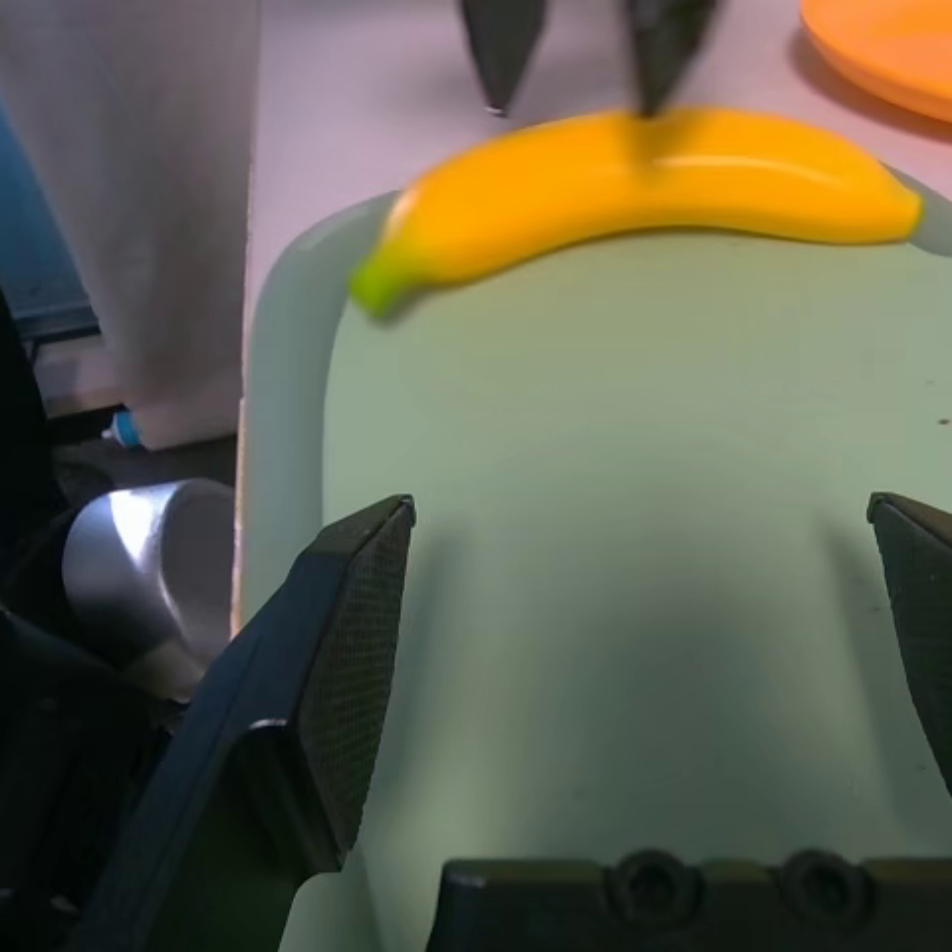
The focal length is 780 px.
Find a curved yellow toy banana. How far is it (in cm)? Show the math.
Location: (538, 189)
Endpoints: (385, 227), (876, 158)
Size in pixels = sqrt((876 - 385)^2 + (227 - 158)^2) = 496 px
Physical size ≈ 14.2 cm
Distance from the camera = focal length * physical size / size in pixels = 780 * 14.2 / 496 = 22.3 cm
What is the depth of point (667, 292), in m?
0.216
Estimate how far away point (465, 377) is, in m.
0.199
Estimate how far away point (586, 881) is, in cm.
6.2
